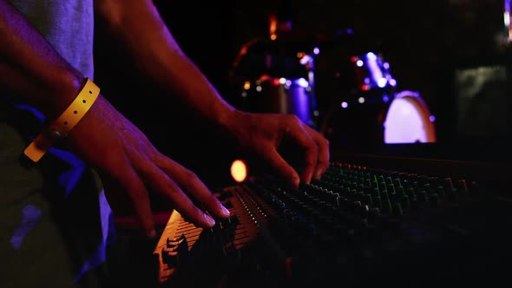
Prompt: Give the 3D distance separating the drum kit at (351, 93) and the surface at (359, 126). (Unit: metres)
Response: 0.28m

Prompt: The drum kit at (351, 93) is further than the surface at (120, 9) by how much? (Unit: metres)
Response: 1.24m

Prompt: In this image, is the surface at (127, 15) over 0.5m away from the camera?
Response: Yes

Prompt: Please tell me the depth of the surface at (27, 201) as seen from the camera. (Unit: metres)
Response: 0.79m

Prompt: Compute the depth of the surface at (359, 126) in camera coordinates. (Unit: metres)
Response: 2.23m

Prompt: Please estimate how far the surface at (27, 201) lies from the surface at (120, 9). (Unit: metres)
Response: 0.63m

